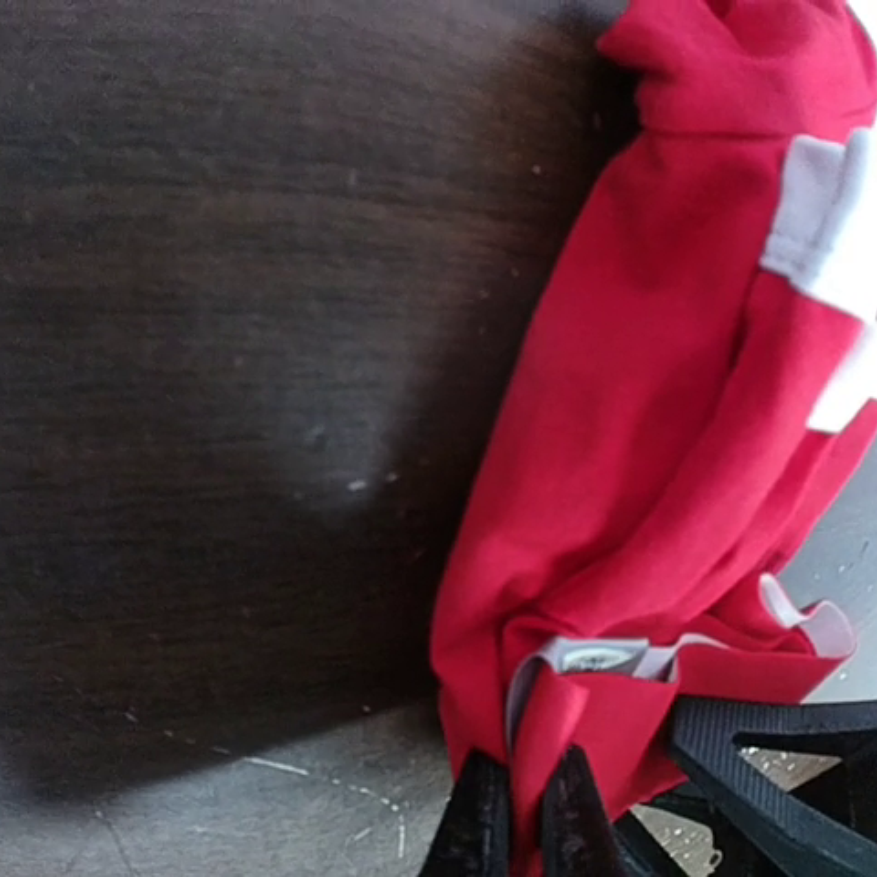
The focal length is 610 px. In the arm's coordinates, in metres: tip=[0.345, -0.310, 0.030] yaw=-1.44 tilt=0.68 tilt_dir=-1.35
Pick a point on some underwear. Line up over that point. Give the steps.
Underwear: pixel (649, 457)
Going straight down, the gripper lands at: (456, 703)
Offset right in the picture ≈ 0.023 m
Offset up in the picture ≈ 0.050 m
Picture right, in the arm's axes = (cos(yaw), sin(yaw)) = (cos(-1.44), sin(-1.44)) = (0.130, -0.991)
Picture up, in the arm's axes = (-sin(yaw), cos(yaw)) = (0.991, 0.130)
Move = offset right · picture right + offset up · picture up = 0.023 · (0.130, -0.991) + 0.050 · (0.991, 0.130) = (0.053, -0.016) m
Goal = tip + move = (0.345, -0.310) + (0.053, -0.016) = (0.398, -0.326) m
Length of the move = √(0.053² + (-0.016)²) = 0.055 m
Already lined up (within 0.02 m)? 0.055 ≥ 0.02, so no
